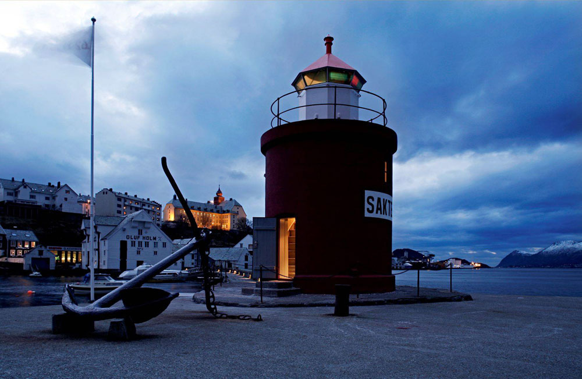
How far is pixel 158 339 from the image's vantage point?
6.86 meters

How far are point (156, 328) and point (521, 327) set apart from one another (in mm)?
7138

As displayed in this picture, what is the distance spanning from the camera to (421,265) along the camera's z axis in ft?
47.1

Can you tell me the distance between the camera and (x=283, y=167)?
16.0m

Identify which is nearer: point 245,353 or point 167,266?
point 245,353

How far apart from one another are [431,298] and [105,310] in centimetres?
1004

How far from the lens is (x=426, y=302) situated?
13.3 meters

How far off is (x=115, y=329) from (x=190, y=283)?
32549 mm

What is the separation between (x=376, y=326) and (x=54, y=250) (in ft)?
260

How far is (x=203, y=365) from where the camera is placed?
17.1 ft

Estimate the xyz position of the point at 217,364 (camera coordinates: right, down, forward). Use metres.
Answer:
(-0.91, 2.16, 5.27)

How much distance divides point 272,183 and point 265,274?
11.4 ft

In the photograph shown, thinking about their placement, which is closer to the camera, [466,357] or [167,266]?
[466,357]

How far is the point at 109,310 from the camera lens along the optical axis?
22.9 feet

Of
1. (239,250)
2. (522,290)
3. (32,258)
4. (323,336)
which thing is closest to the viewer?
(323,336)

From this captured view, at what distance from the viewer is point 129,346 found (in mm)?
6316

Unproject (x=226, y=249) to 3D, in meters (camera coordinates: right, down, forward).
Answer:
(-11.88, 11.07, 78.88)

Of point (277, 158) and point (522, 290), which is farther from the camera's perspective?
point (522, 290)

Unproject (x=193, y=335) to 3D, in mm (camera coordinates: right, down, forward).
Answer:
(-1662, 2490, 7277)

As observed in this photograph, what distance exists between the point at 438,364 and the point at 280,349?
85.5 inches

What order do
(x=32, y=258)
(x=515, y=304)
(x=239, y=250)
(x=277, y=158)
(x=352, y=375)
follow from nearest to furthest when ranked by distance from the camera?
(x=352, y=375), (x=515, y=304), (x=277, y=158), (x=32, y=258), (x=239, y=250)

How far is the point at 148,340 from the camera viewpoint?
22.4ft

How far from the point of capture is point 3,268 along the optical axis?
58.6 m
